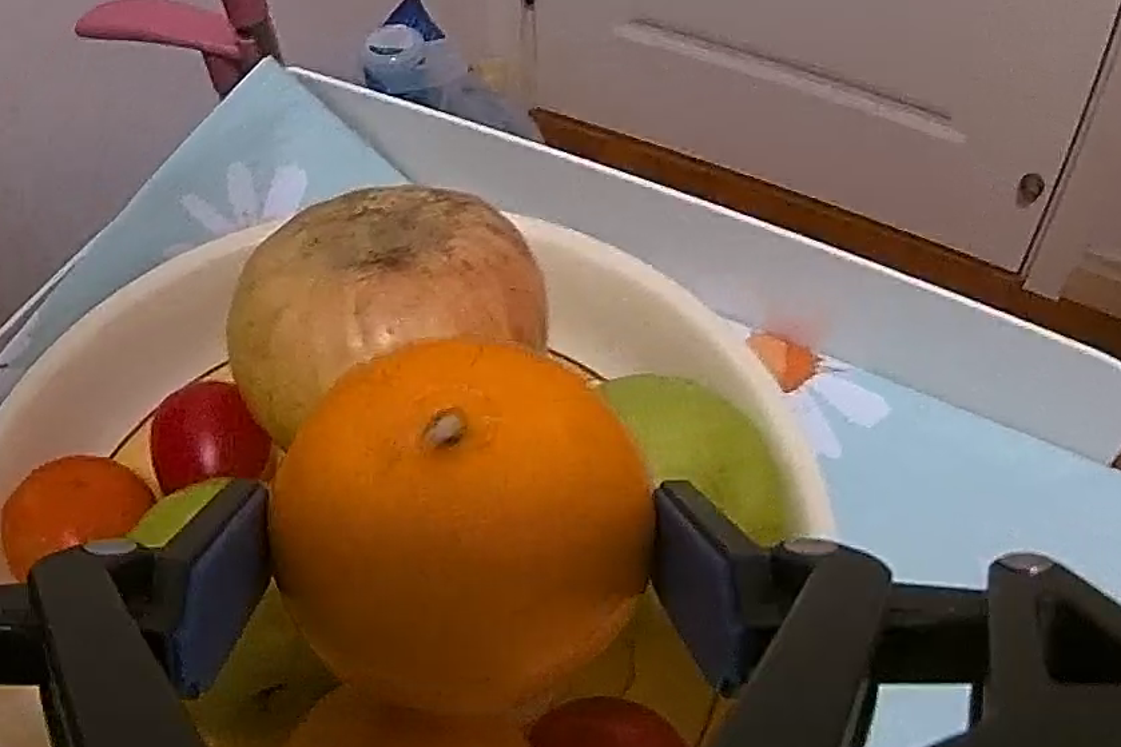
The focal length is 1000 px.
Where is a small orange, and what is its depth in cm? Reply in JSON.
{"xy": [464, 505], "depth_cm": 11.7}
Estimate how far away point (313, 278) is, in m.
0.212
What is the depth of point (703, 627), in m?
0.106
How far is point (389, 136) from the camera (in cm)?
30.1
